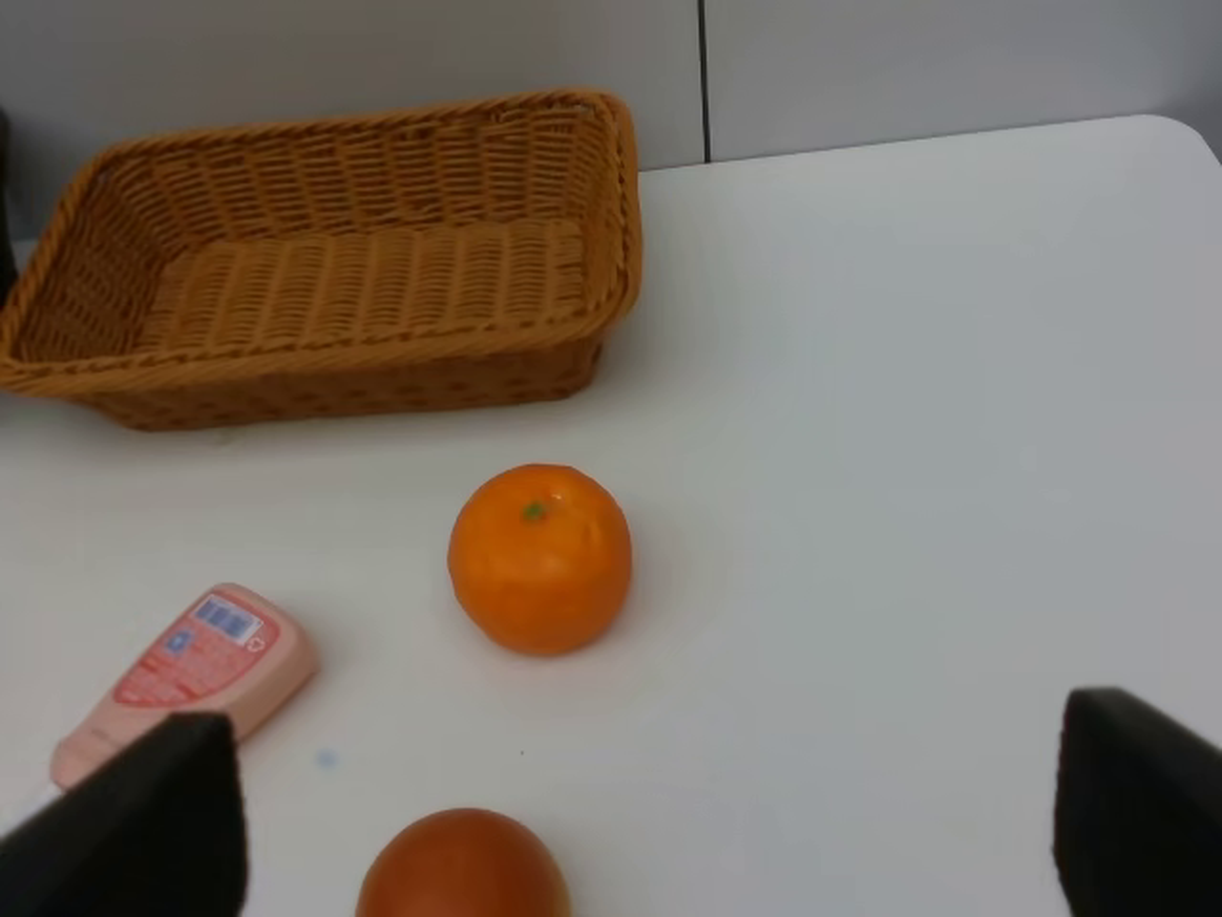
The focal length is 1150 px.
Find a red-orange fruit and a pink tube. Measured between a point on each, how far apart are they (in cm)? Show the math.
Red-orange fruit: at (466, 874), depth ≈ 32.6 cm
Pink tube: at (180, 679), depth ≈ 42.3 cm
Gap in the image plane ≈ 12.2 cm
Depth gap = 42.3 − 32.6 = 9.7 cm
Straight-line distance = √(gap in the image plane² + depth gap²) = √(12.2² + 9.7²) = 15.6 cm
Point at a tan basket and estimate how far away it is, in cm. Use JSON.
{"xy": [337, 375], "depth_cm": 50.9}
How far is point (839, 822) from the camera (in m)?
0.393
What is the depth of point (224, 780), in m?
0.114
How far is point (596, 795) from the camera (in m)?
0.409
